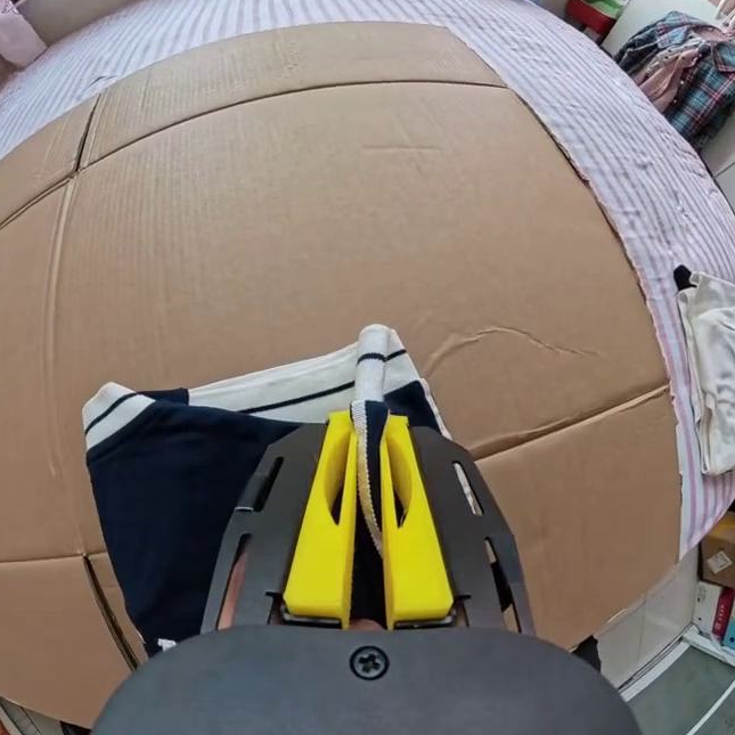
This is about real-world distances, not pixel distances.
range the point at column 248, row 439 to the point at column 124, row 565	19 cm.
distance between the point at column 275, row 401 and the point at column 114, row 504	20 cm.
range to the point at column 193, row 409	26 cm.
